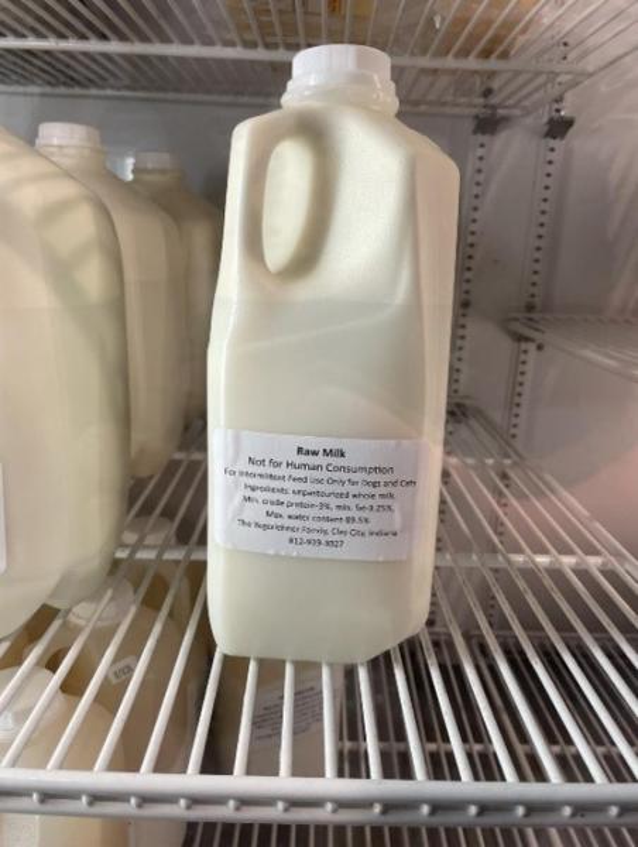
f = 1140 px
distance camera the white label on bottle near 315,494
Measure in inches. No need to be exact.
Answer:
18in.
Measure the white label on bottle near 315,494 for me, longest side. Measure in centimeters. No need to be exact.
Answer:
8cm.
